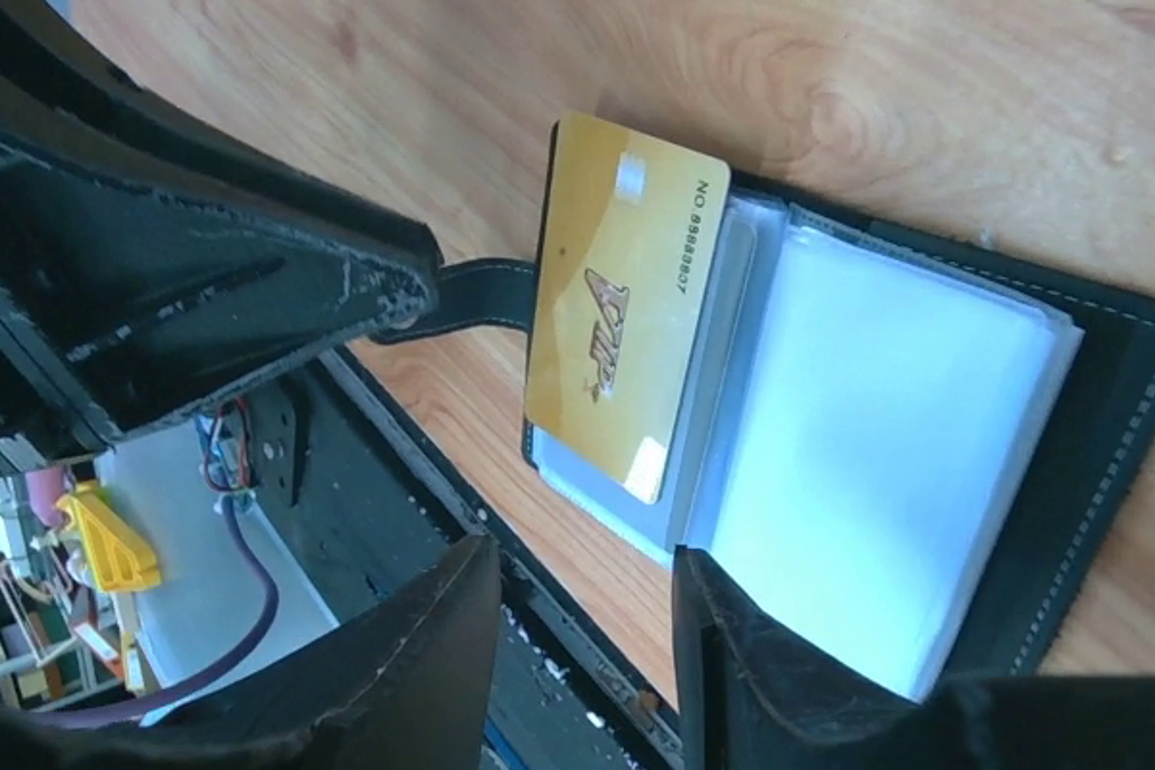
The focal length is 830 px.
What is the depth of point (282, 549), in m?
0.461
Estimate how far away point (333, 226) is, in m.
0.190
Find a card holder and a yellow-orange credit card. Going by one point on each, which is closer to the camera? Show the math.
Card holder: pixel (1142, 332), depth ~ 12.9 cm
Yellow-orange credit card: pixel (638, 191), depth ~ 18.8 cm
Depths: 12.9 < 18.8
Closer: card holder
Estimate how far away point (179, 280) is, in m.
0.178
